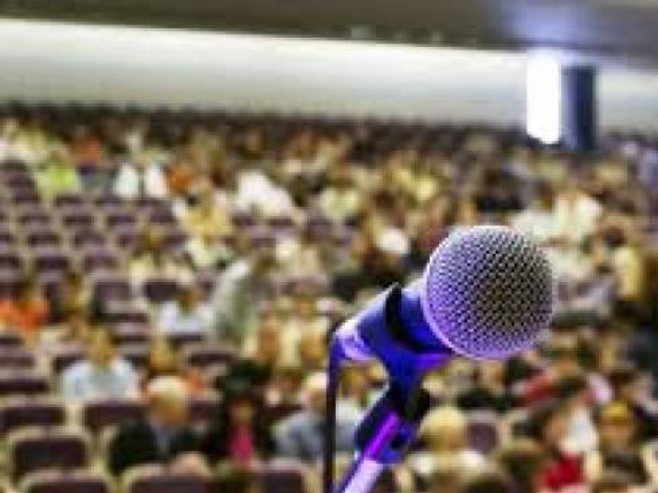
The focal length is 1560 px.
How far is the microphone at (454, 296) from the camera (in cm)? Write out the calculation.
Edge pixels: (343, 322), (551, 319)
True span parallel to the image plane ≈ 20.2 cm
Apparent span = √((551 - 343)² + (322 - 319)²) = 208 px
Depth = focal length · true span / apparent span = 1560 · 20.2 / 208 = 151.5 cm
